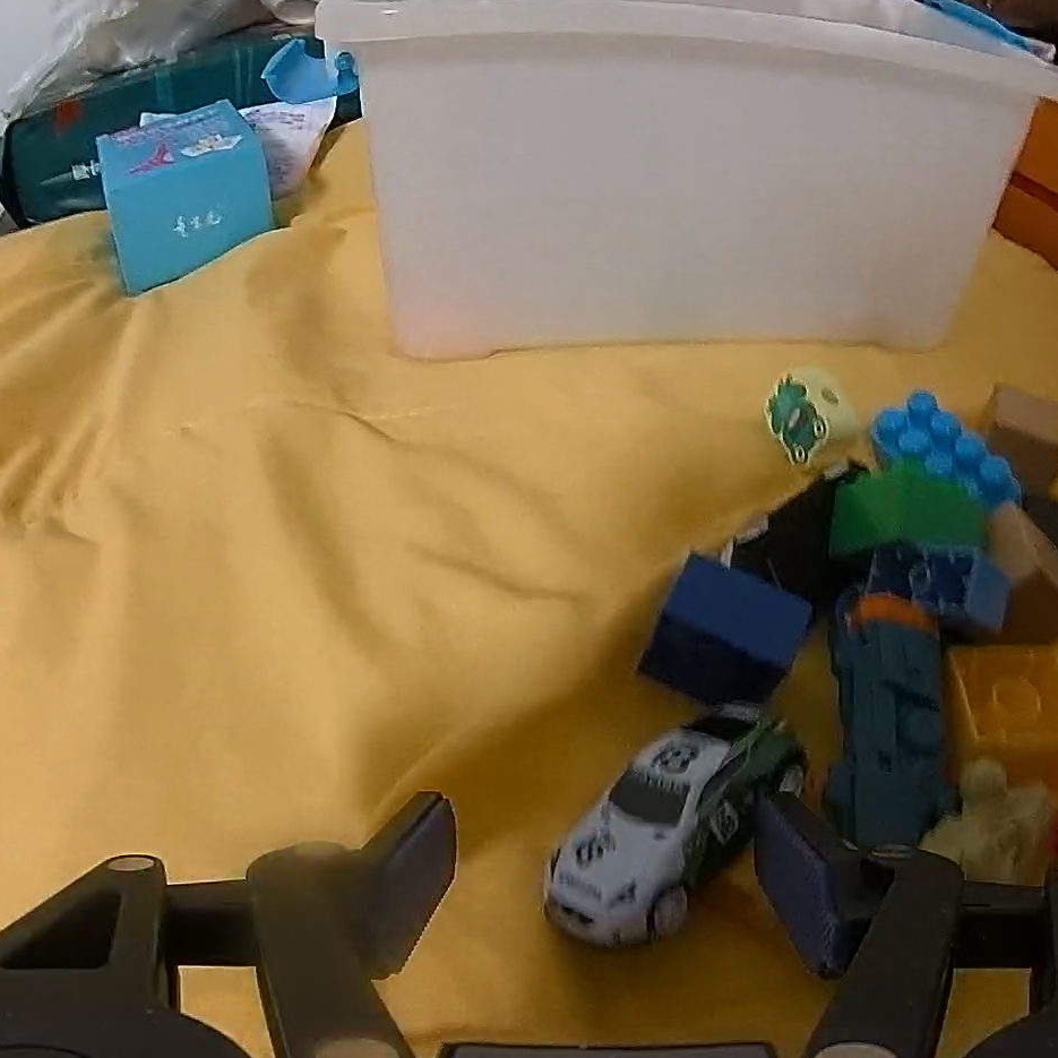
A grasp on the white toy car at (673, 825) requires a jaw opening of about 2.6 cm.
Going straight from the yellow cloth at (153, 610) to the white toy car at (673, 825) covers 14.6 cm.
The z-distance from the camera to the yellow cloth at (153, 610) is 20.0 cm.
Of the white toy car at (673, 825) and the white bin at (696, 191), the shallower in depth is the white toy car.
